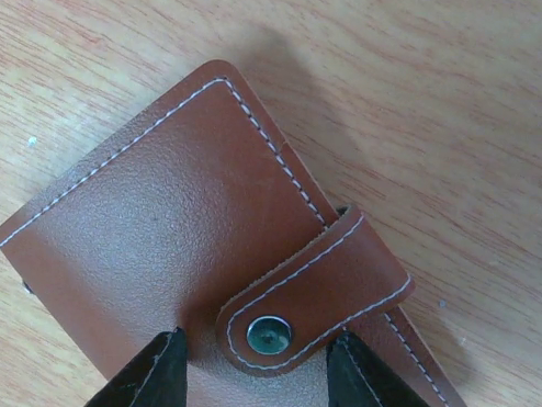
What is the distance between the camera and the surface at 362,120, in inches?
3.7
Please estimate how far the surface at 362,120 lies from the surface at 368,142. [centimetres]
0.5
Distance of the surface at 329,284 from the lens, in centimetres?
8.7
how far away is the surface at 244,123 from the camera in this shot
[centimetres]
8.3
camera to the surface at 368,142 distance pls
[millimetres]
96
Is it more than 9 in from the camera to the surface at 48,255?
no
